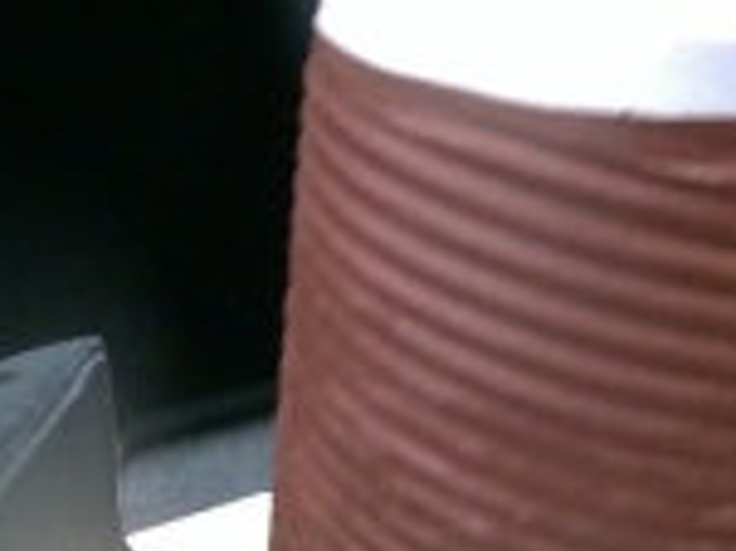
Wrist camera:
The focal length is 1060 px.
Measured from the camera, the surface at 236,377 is 163 cm away.
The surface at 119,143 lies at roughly 135 cm from the camera.
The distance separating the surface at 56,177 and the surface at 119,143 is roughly 9 cm.
